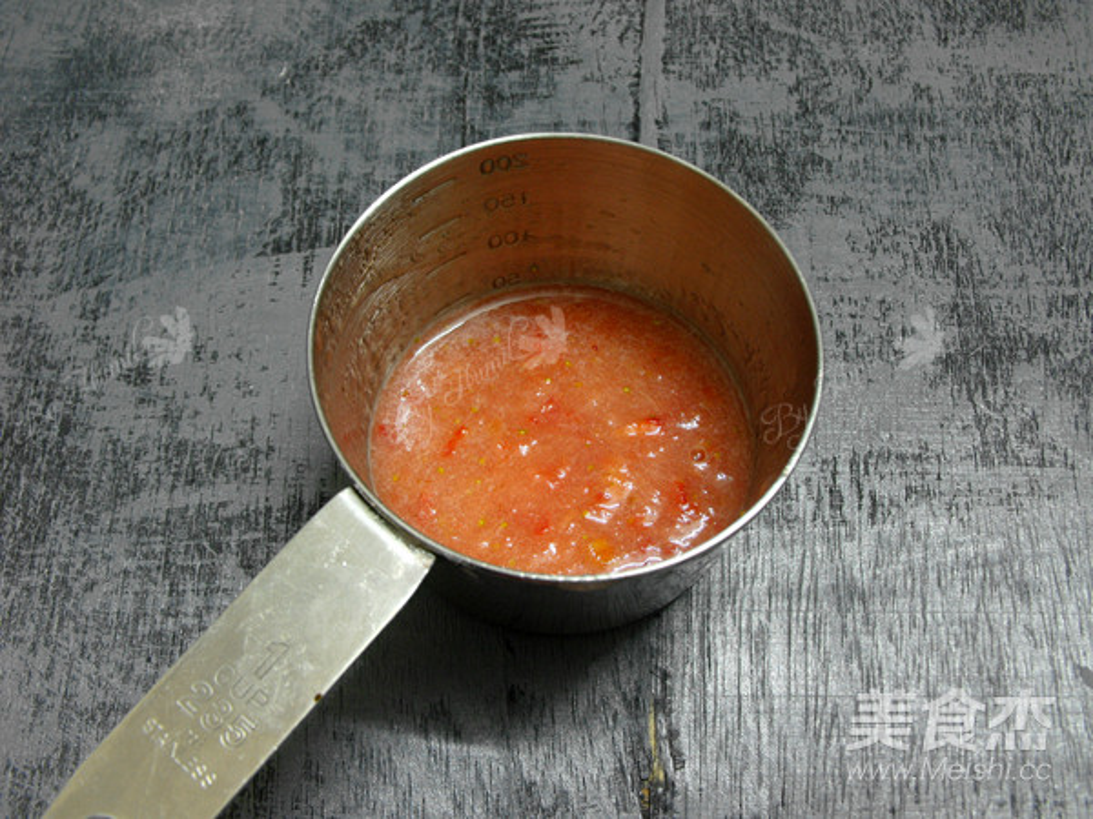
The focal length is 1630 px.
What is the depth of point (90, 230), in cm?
32.0
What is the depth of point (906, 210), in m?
0.321
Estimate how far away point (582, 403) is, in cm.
29.5
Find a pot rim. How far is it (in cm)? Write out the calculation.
Pixel: (538, 576)
Edge pixels: (319, 284), (789, 474)
Apparent size = √((789 - 319)² + (474 - 284)²) = 507 px
Actual size ≈ 7.6 cm
Depth = focal length × actual size / apparent size = 1630 × 7.6 / 507 = 24.4 cm
